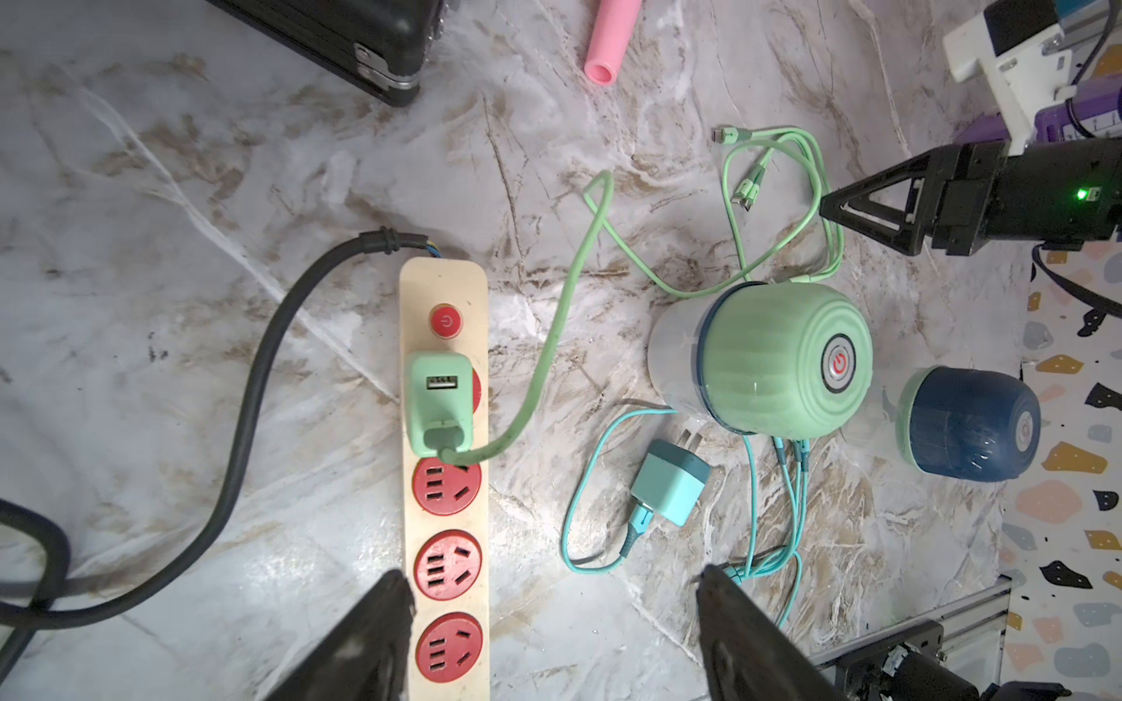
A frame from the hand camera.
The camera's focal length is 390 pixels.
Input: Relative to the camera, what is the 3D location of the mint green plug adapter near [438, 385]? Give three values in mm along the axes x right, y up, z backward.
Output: (-49, -9, -166)
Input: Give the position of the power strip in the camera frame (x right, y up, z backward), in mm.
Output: (-59, 37, -208)
